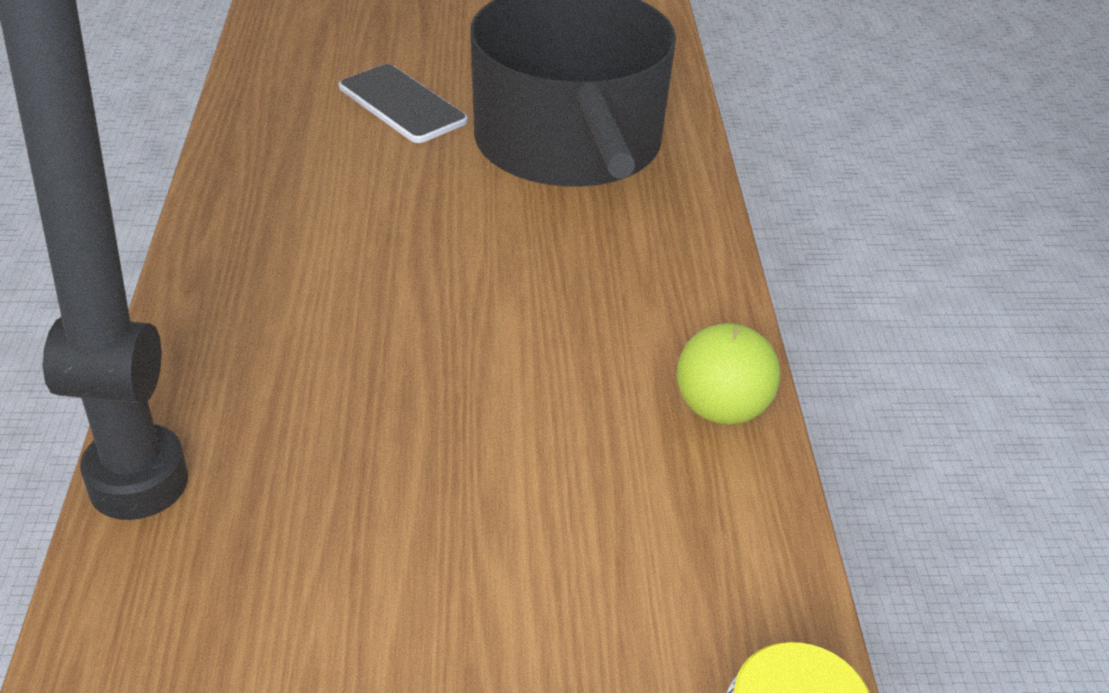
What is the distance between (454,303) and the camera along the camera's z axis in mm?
1051

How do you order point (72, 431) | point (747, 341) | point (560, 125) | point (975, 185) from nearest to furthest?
point (747, 341)
point (560, 125)
point (72, 431)
point (975, 185)

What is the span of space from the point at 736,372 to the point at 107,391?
438 mm

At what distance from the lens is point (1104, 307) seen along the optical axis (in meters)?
2.154

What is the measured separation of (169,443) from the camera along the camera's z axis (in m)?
0.870

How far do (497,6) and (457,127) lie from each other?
0.420 feet

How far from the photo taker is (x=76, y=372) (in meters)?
0.777

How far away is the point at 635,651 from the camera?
79.6 cm

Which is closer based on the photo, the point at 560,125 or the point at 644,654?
the point at 644,654

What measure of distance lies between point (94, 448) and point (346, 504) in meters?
0.182

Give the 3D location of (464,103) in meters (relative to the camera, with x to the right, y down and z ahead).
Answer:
(-0.095, -0.258, 1.298)

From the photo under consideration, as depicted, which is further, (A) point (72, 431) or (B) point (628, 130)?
(A) point (72, 431)

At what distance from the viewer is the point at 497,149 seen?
3.924 feet

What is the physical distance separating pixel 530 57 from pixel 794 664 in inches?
31.71

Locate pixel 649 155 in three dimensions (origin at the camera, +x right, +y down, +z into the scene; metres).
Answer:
(0.094, -0.190, 1.215)

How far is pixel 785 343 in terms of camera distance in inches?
80.72

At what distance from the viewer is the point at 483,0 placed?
4.848 feet
